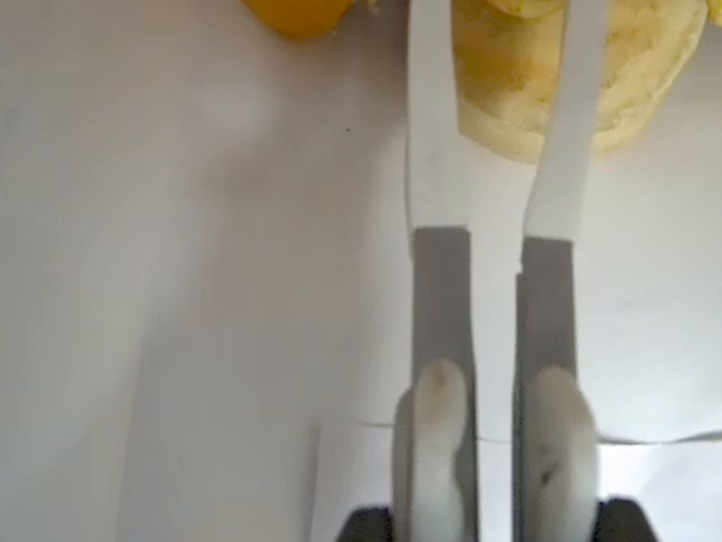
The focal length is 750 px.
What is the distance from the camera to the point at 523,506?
0.289 feet

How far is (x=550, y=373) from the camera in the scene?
9.1 cm

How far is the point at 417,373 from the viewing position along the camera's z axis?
9.3 cm

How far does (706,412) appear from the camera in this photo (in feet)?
0.682
